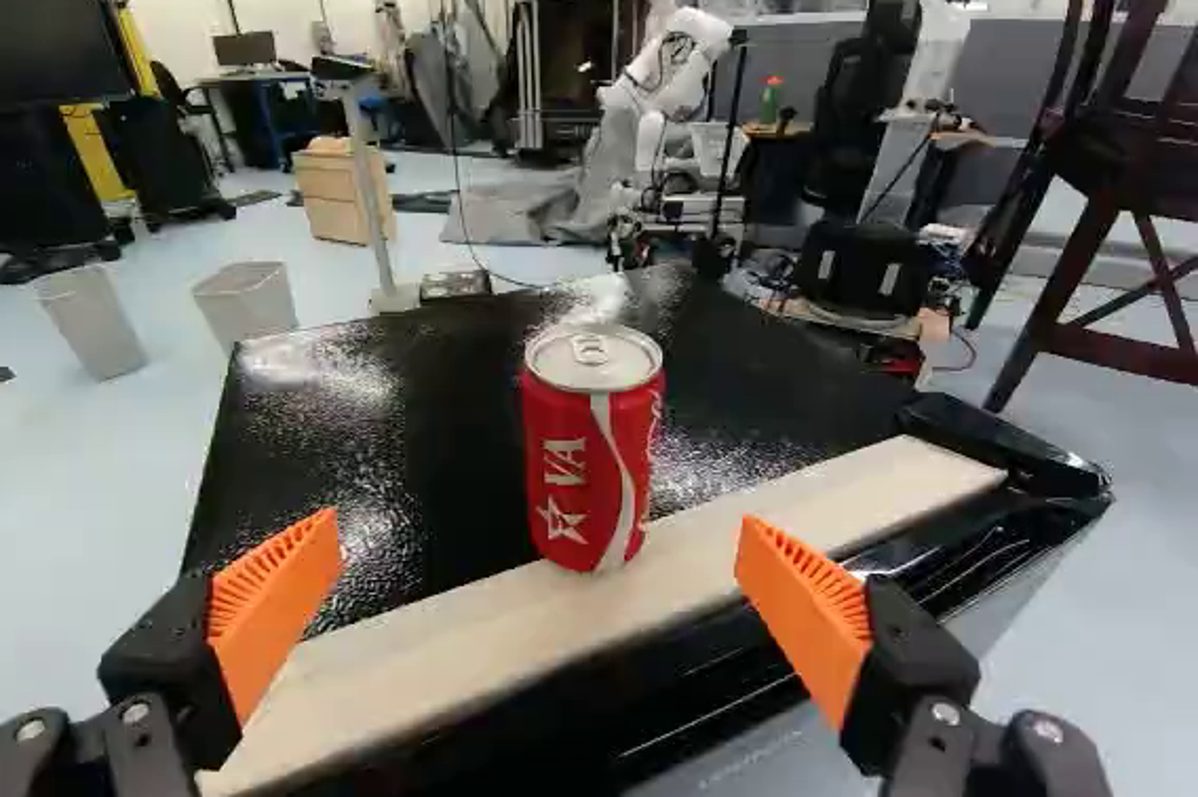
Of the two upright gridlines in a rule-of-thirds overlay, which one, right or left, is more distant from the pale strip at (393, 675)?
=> right
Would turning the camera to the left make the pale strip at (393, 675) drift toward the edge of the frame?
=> no
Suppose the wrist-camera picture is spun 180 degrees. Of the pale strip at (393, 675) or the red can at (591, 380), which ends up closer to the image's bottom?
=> the red can
